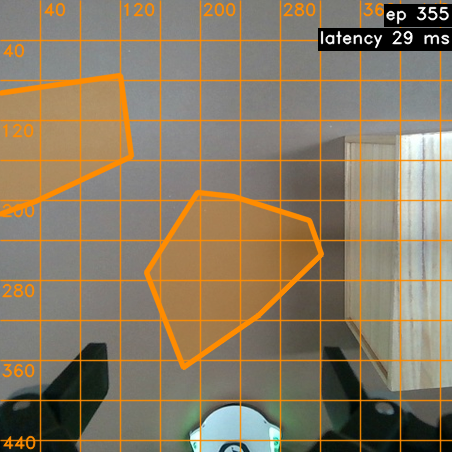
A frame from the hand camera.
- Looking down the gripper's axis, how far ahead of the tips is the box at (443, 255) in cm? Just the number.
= 29.0
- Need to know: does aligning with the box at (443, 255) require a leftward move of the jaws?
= no
